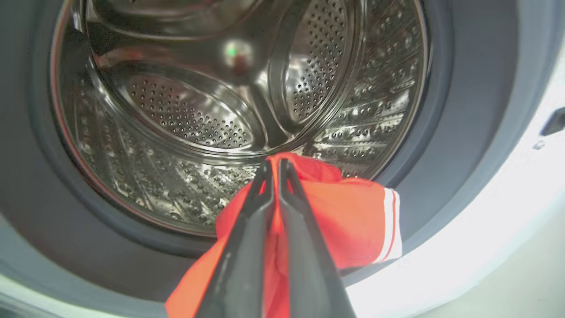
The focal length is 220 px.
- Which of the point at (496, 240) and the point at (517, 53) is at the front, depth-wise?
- the point at (517, 53)
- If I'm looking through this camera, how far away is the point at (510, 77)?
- 0.129 m
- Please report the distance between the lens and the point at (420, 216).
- 0.215 m
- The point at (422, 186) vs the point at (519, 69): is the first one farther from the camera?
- yes
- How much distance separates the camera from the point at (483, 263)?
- 0.230 m
